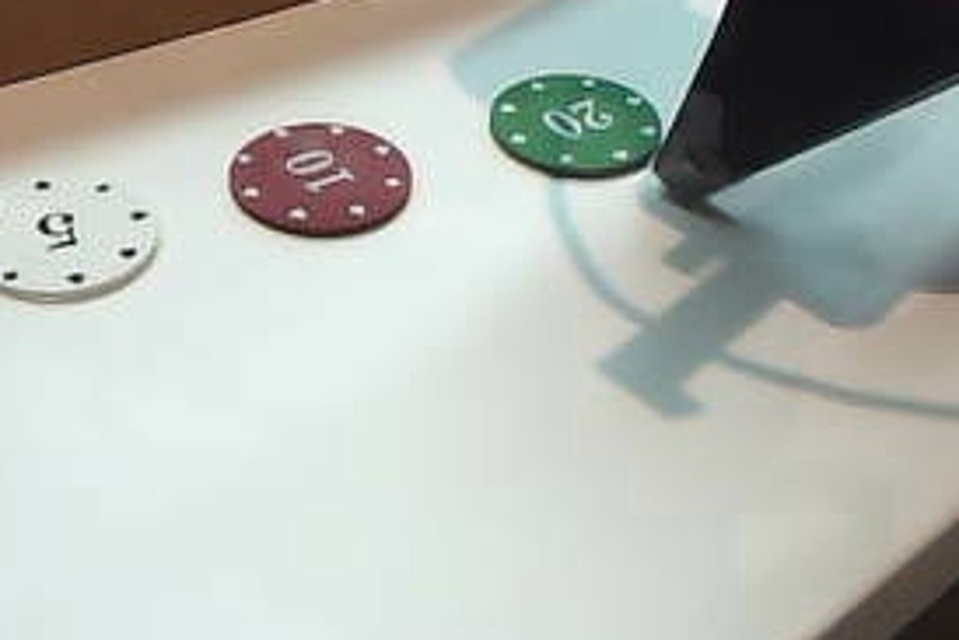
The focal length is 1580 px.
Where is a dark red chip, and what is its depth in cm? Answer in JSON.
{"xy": [313, 180], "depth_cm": 32.9}
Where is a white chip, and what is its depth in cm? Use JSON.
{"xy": [47, 239], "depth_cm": 31.1}
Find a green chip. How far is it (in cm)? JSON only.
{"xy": [561, 120], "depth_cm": 35.1}
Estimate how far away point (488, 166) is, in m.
0.341
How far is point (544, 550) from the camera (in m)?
0.258
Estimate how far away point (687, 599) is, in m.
0.251
